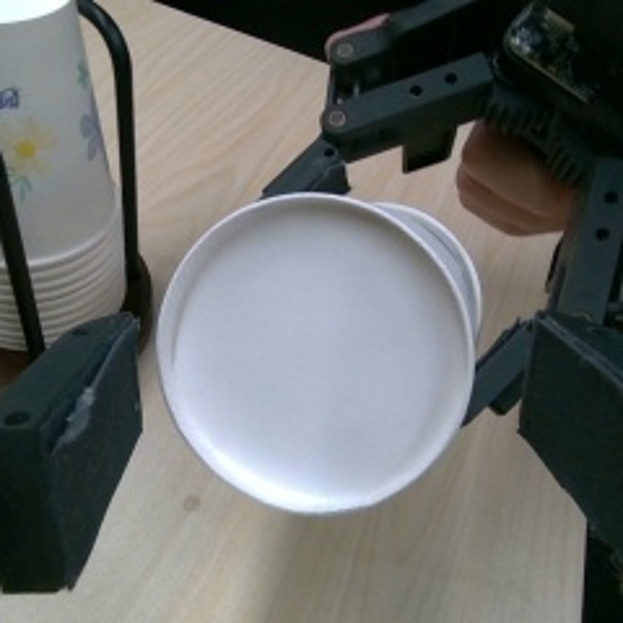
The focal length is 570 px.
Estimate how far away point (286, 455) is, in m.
0.10
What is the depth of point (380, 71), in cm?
16.6
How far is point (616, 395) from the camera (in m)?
0.07
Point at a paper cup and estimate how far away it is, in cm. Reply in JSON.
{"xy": [317, 330], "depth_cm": 9.6}
